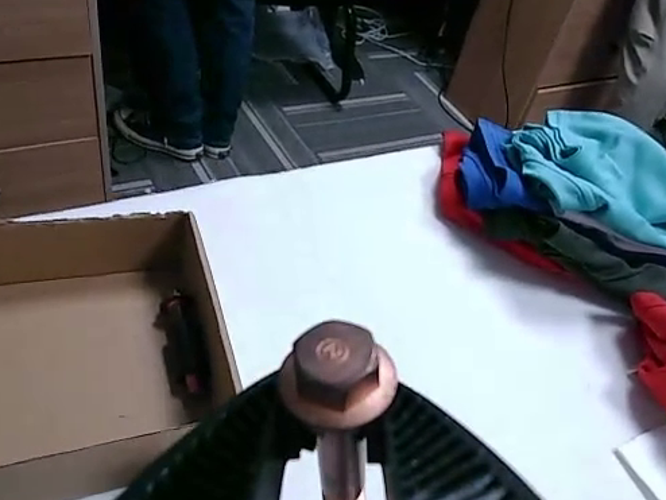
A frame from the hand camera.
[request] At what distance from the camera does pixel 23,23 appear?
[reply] That's 103.8cm.
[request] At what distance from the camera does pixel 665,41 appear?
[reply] That's 169.1cm.
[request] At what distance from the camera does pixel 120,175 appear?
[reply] That's 155.3cm.
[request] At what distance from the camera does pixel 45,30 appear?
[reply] That's 106.2cm.
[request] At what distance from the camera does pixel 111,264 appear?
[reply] That's 41.1cm.
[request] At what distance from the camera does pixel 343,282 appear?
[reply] That's 45.2cm.
